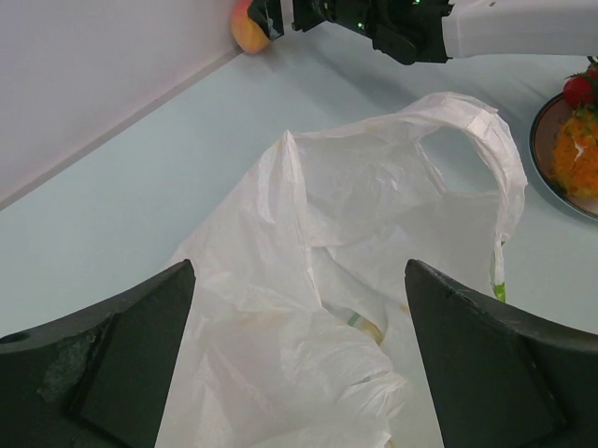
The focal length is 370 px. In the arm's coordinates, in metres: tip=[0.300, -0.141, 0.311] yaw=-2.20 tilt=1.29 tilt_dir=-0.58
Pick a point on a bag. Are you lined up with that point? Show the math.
Bag: pixel (355, 308)
Where the gripper would land if lowered straight down: (335, 333)
Gap right in the image ≈ 0.019 m
Gap up in the image ≈ 0.034 m
Image right, in the arm's axes = (cos(yaw), sin(yaw)) = (cos(-2.20), sin(-2.20)) = (-0.589, -0.808)
Image up, in the arm's axes = (-sin(yaw), cos(yaw)) = (0.808, -0.589)
Move = gap right × image right + gap up × image up = 0.019 × (-0.589, -0.808) + 0.034 × (0.808, -0.589) = (0.016, -0.035) m
Target = tip + move = (0.300, -0.141) + (0.016, -0.035) = (0.316, -0.176) m
Length of the move = √(0.016² + (-0.035)²) = 0.038 m
Lined up (within 0.02 m)? 0.038 ≥ 0.02, so no
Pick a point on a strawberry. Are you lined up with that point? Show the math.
Strawberry: pixel (577, 90)
Where the gripper would land if lowered straight down: (335, 333)
Gap right in the image ≈ 0.279 m
Gap up in the image ≈ 0.255 m
Image right, in the arm's axes = (cos(yaw), sin(yaw)) = (cos(-2.20), sin(-2.20)) = (-0.589, -0.808)
Image up, in the arm's axes = (-sin(yaw), cos(yaw)) = (0.808, -0.589)
Move = gap right × image right + gap up × image up = 0.279 × (-0.589, -0.808) + 0.255 × (0.808, -0.589) = (0.042, -0.376) m
Target = tip + move = (0.300, -0.141) + (0.042, -0.376) = (0.342, -0.517) m
Length of the move = √(0.042² + (-0.376)²) = 0.378 m
Lined up (within 0.02 m)? 0.378 ≥ 0.02, so no
